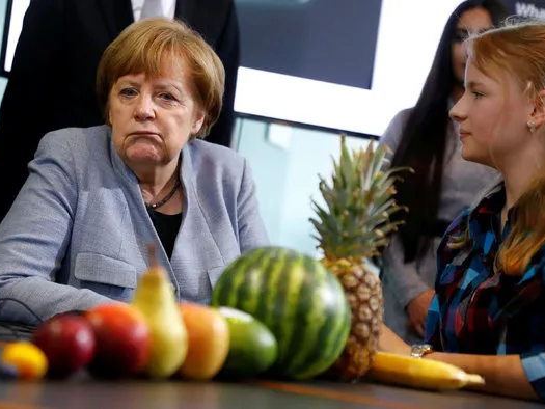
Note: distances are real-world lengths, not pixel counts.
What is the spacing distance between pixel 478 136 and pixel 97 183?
2.78 feet

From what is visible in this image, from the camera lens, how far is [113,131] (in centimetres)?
236

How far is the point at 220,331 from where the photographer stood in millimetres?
1261

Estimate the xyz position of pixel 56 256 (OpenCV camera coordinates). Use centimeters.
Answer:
(-46, 11, 218)

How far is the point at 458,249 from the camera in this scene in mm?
2262

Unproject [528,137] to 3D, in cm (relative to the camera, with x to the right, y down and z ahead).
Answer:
(55, -14, 219)

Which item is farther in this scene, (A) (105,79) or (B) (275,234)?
(B) (275,234)

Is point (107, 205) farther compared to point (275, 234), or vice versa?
point (275, 234)

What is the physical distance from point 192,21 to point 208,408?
240 centimetres

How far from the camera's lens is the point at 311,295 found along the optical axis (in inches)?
53.8

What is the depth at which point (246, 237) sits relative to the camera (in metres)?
2.52

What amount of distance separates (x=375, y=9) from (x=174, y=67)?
223 centimetres

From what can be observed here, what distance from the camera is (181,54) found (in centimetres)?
242

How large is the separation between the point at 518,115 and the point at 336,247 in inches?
31.3

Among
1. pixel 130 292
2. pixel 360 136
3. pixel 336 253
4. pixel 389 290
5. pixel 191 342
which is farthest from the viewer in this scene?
pixel 360 136

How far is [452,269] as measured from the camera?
2227 mm

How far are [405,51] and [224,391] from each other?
3.45 meters

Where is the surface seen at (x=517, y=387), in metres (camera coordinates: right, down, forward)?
(0.42, 0.31, 1.75)

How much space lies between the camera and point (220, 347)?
4.16 ft

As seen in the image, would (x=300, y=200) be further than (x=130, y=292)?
Yes

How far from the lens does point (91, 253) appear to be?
218 centimetres

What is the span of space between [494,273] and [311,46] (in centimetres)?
248

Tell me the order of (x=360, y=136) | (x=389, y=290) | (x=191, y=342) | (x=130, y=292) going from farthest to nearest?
(x=360, y=136) → (x=389, y=290) → (x=130, y=292) → (x=191, y=342)
